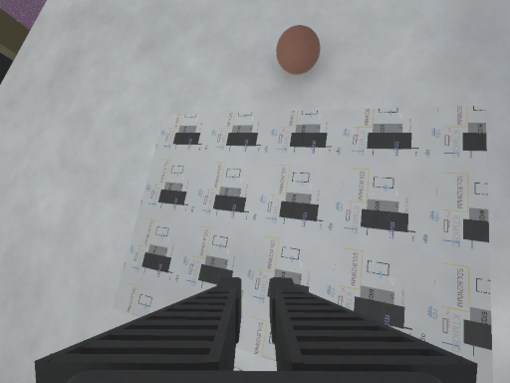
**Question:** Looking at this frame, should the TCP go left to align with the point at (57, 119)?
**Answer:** Yes.

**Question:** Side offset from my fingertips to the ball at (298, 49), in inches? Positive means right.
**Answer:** 1.4

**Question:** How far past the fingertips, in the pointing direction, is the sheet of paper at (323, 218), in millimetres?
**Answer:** 104

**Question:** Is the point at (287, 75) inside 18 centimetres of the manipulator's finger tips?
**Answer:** No.

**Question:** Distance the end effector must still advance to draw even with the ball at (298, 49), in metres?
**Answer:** 0.124

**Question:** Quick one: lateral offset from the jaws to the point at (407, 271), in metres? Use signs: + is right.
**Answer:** 0.107

